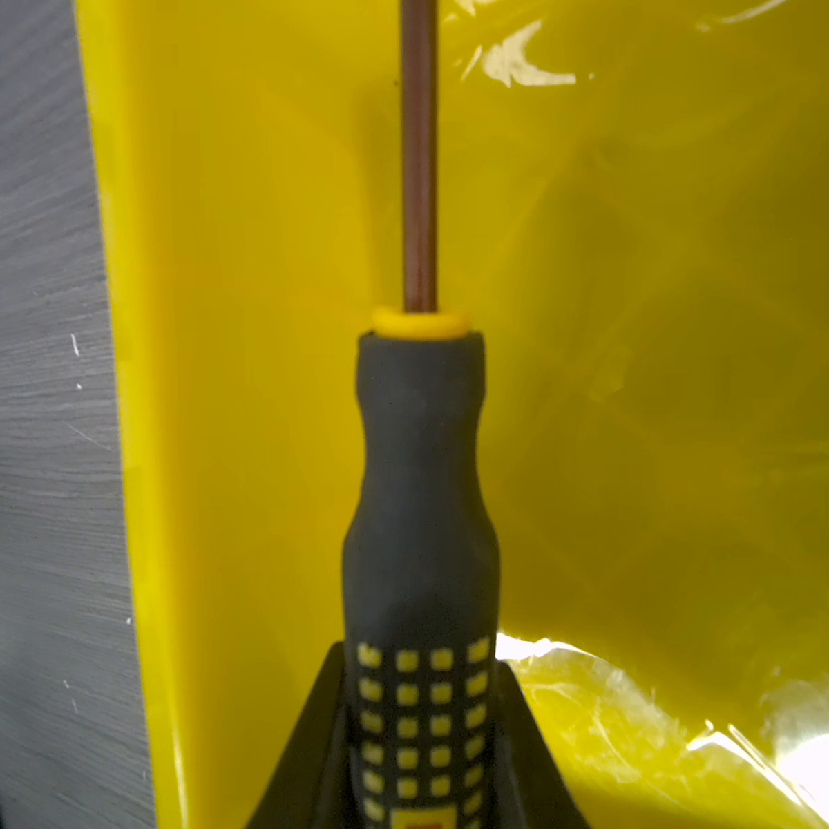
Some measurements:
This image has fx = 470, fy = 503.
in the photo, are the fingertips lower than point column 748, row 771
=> no
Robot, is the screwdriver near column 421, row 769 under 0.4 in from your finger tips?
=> no
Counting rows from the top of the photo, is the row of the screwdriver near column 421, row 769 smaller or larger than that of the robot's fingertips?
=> larger
